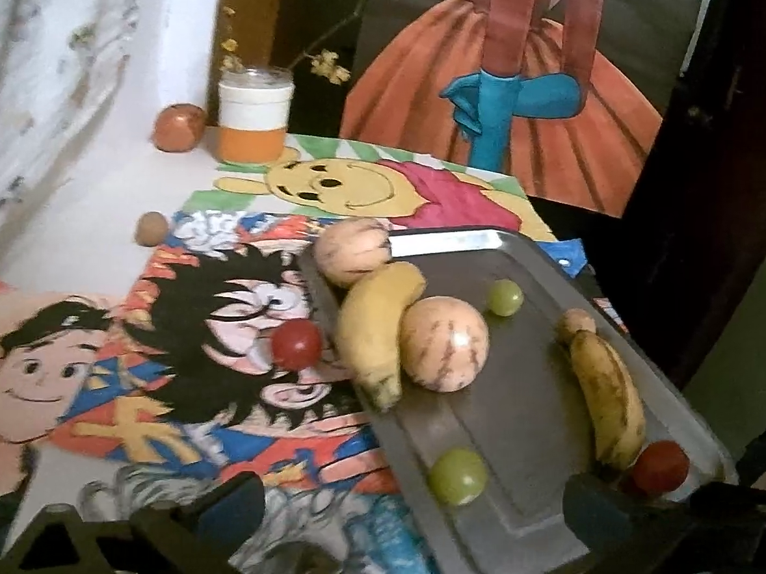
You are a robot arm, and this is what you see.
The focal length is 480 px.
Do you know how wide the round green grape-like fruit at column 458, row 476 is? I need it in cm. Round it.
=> 3
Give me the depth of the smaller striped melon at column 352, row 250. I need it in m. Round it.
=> 0.30
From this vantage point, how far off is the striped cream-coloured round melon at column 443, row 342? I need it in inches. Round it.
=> 10
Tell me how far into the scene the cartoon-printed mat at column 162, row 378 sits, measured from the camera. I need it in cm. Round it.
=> 23
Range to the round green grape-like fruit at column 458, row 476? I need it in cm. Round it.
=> 21
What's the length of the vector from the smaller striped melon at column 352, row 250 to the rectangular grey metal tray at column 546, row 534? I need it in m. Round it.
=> 0.21
